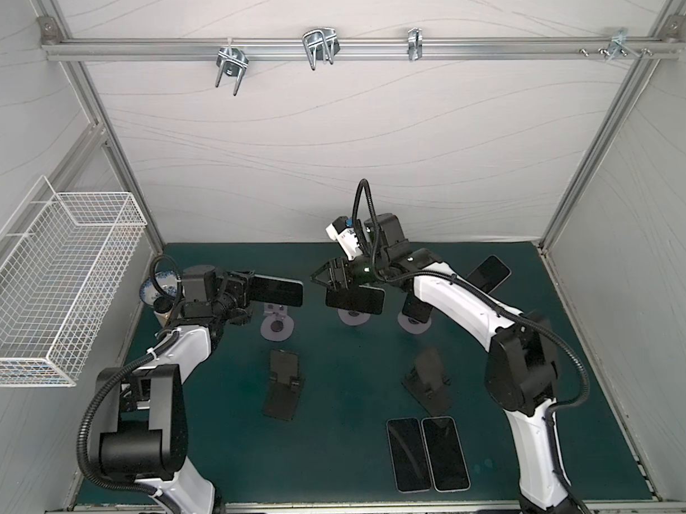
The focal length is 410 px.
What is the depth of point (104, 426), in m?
0.469
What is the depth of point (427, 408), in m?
0.909
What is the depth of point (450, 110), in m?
0.958
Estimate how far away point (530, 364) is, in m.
0.591
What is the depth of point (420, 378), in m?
0.860
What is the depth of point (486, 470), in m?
0.839
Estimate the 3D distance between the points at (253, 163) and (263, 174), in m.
0.044
